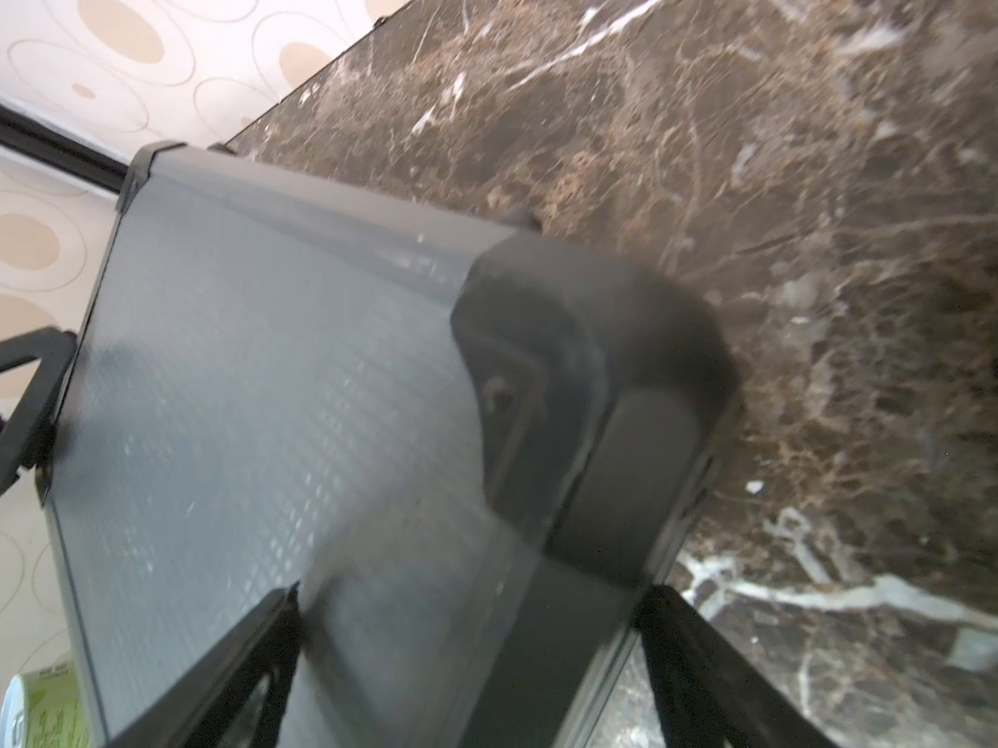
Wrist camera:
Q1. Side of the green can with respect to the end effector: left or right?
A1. It's left for the green can.

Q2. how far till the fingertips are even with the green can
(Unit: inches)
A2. 4.3 inches in the pointing direction.

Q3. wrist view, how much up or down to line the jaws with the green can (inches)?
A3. Shift 10.8 inches down to line up.

